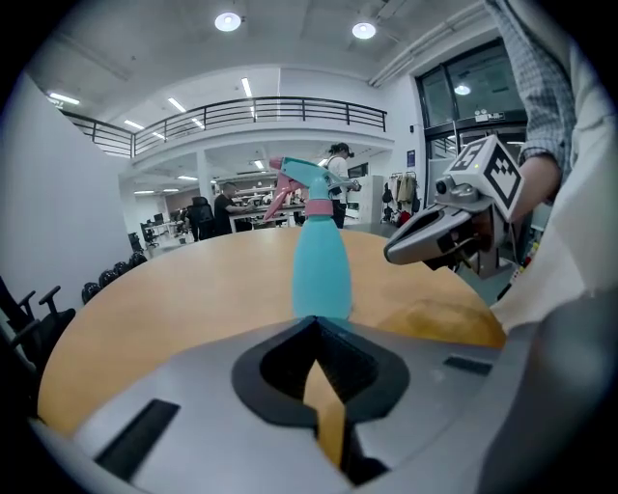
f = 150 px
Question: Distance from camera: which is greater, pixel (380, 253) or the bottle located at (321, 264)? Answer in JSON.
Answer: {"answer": "pixel (380, 253)"}

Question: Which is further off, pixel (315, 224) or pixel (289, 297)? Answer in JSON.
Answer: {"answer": "pixel (289, 297)"}

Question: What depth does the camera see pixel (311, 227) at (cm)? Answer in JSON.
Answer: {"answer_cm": 13.4}

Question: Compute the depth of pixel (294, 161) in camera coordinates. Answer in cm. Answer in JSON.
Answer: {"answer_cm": 18.3}

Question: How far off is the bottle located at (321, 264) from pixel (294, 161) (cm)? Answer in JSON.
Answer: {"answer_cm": 14.8}

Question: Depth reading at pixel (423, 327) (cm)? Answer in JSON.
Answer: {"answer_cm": 14.1}

